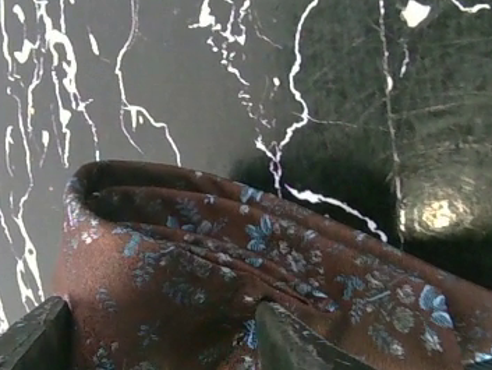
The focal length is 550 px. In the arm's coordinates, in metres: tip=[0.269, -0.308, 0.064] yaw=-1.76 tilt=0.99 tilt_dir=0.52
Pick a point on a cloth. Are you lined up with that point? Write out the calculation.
Cloth: at (174, 252)
Spot straight below the gripper: (167, 317)
Gap right in the picture ~ 0.014 m
Gap up in the picture ~ 0.022 m
Picture right, in the arm's axes = (cos(yaw), sin(yaw)) = (cos(-1.76), sin(-1.76)) = (-0.188, -0.982)
Picture up, in the arm's axes = (-sin(yaw), cos(yaw)) = (0.982, -0.188)
Move = gap right * picture right + gap up * picture up = 0.014 * (-0.188, -0.982) + 0.022 * (0.982, -0.188) = (0.019, -0.018) m
Target = tip + move = (0.269, -0.308) + (0.019, -0.018) = (0.288, -0.326) m
Distance to move = sqrt(0.019**2 + (-0.018)**2) = 0.026 m
Lined up (within 0.02 m)? 0.026 >= 0.02, so no
